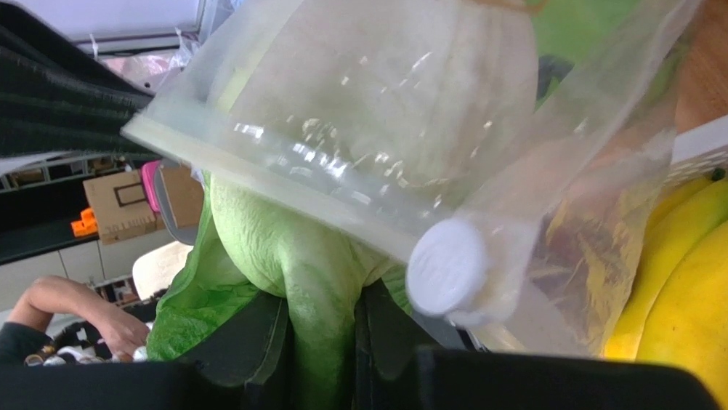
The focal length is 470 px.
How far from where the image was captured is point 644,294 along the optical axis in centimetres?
20.5

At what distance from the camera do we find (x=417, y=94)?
112 mm

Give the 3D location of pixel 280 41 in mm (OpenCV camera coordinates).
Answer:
(-20, -40, 113)

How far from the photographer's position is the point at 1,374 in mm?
31

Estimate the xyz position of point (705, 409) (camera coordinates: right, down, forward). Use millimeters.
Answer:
(23, 14, 33)

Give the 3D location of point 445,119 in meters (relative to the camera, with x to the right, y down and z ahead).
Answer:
(0.019, -0.020, 0.112)

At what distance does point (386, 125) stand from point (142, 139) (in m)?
0.06

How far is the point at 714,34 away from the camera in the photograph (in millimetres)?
243

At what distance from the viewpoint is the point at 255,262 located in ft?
0.35

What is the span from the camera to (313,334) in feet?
0.31

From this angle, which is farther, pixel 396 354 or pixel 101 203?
pixel 101 203

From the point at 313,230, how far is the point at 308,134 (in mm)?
23

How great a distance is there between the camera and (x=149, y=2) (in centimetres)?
71.5

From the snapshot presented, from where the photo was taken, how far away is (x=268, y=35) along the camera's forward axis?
0.374ft

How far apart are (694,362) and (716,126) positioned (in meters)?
0.09

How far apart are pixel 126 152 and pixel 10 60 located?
35 mm

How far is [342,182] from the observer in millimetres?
107

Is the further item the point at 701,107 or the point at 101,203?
the point at 101,203

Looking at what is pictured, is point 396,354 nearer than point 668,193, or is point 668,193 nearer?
point 396,354

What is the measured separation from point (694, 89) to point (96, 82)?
279 millimetres

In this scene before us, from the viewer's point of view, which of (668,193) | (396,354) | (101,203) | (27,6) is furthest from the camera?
(101,203)

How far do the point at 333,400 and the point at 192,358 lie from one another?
3.3cm

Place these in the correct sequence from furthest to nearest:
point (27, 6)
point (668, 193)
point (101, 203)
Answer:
point (101, 203)
point (27, 6)
point (668, 193)
